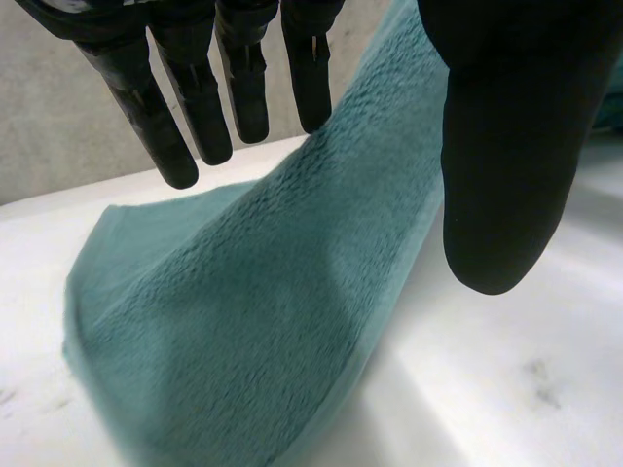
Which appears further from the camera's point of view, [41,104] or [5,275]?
[41,104]

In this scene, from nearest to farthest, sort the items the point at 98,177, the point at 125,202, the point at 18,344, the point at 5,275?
the point at 18,344
the point at 5,275
the point at 125,202
the point at 98,177

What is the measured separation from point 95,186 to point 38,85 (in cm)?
18.2

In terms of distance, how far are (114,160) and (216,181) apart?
24.7cm

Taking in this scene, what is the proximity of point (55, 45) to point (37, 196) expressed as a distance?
26.1 centimetres

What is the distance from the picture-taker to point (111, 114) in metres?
0.669

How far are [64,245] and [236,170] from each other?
0.923 feet

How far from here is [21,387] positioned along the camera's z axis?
0.690ft

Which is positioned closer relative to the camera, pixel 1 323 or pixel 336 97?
pixel 1 323

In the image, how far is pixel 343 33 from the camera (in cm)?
71.0

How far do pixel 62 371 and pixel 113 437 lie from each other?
0.066 metres

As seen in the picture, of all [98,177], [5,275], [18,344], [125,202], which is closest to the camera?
[18,344]

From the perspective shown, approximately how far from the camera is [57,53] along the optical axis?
0.616 metres

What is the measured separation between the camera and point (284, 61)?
2.313ft

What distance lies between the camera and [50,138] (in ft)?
2.165

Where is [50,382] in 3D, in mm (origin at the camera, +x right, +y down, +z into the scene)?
(-145, 81, 210)

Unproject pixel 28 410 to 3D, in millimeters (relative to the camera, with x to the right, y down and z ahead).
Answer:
(-146, 89, 195)

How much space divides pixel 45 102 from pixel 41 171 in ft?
0.398

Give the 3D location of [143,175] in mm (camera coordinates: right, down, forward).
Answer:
(-307, -111, 693)

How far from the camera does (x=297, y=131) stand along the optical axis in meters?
0.761

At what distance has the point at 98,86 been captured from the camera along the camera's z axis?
25.46 inches

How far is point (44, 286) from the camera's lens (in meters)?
0.320

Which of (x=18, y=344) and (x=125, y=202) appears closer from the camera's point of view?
(x=18, y=344)
